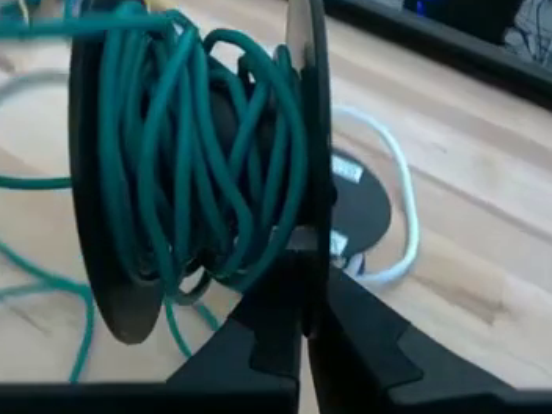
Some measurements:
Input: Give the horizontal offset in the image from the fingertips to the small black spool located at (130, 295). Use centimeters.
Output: Left 3.7 centimeters.
